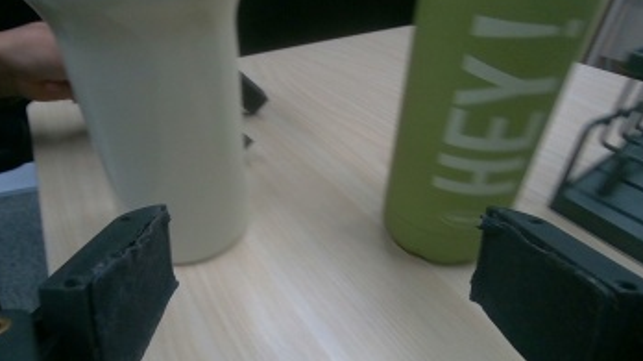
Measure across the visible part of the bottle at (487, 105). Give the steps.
Physical size ≈ 6.5 cm
Endpoints: (407, 70), (543, 129)
Size in pixels = √((543 − 407)² + (129 − 70)²) = 148 px
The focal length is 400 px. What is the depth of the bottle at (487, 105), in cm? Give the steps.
Depth = focal length × physical size ÷ size in pixels = 400 × 6.5 ÷ 148 = 17.6 cm
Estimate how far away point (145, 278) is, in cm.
8.0
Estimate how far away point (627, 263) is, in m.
0.226
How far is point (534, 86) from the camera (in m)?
0.160
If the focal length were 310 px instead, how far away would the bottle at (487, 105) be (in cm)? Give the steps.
Depth = focal length × physical size ÷ size in pixels = 310 × 6.5 ÷ 148 = 13.6 cm
